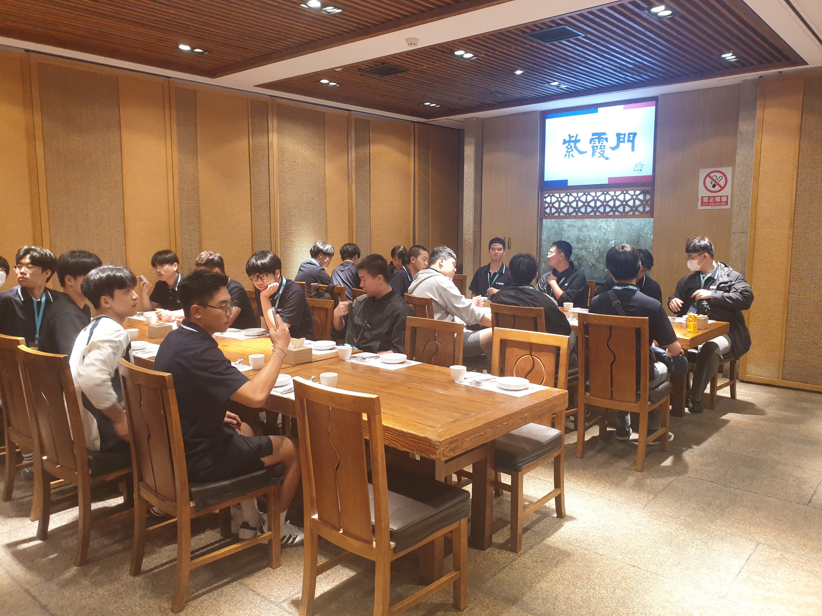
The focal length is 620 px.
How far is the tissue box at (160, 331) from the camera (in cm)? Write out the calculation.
Edge pixels: (147, 331), (174, 328)
True size ≈ 19.3 cm
Size in the image = √((174 - 147)² + (331 - 328)²) = 27 px
Depth = focal length × true size / size in the image = 620 × 19.3 / 27 = 443.2 cm
